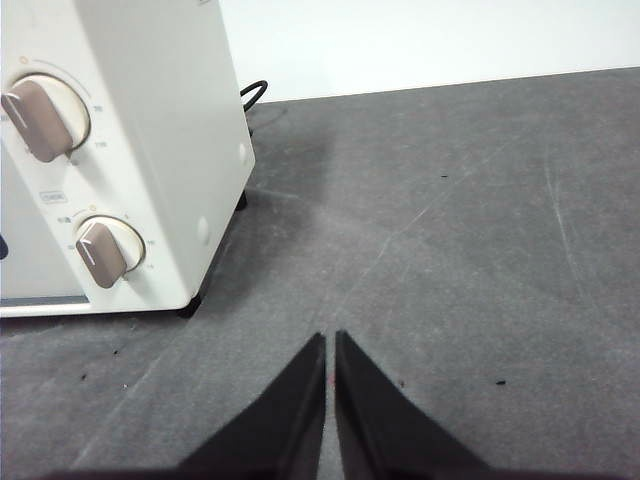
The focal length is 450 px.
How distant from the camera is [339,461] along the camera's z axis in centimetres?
21.6

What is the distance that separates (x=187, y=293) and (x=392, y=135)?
0.347 metres

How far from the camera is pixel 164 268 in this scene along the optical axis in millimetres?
261

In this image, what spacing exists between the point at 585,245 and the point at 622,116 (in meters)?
0.270

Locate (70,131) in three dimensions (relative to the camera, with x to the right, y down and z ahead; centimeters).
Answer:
(-12.0, -5.0, 21.2)

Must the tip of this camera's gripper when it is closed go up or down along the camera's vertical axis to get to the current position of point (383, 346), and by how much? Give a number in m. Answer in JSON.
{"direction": "down", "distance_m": 0.035}

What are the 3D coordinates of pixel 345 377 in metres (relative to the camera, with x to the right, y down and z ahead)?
(0.004, 0.030, 0.096)

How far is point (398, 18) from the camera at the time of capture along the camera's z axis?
0.615 m

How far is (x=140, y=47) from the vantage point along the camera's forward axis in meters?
0.230

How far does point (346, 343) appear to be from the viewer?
11.2cm

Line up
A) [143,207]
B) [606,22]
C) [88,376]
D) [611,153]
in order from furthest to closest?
[606,22], [611,153], [88,376], [143,207]

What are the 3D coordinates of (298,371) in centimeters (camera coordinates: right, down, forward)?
(-0.6, 2.9, 9.7)

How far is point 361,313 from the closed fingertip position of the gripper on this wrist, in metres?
0.175

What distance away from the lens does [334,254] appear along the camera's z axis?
0.354 metres

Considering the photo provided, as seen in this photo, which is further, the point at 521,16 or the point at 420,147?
the point at 521,16

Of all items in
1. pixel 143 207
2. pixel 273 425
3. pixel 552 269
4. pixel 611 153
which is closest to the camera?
pixel 273 425

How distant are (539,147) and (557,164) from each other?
40 mm

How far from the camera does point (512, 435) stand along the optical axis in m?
0.216

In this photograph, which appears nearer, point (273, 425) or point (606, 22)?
point (273, 425)

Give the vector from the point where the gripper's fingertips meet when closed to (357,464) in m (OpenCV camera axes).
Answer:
(0.005, 0.015, -0.035)

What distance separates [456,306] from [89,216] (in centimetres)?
22.3

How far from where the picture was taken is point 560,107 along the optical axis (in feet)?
1.797

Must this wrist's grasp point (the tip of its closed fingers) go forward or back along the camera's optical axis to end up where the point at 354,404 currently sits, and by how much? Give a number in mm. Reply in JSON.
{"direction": "back", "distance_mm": 37}

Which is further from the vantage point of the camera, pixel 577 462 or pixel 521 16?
pixel 521 16

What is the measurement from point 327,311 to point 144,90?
0.561 feet

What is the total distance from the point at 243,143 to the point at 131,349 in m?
0.200

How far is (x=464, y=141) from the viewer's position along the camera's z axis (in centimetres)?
50.1
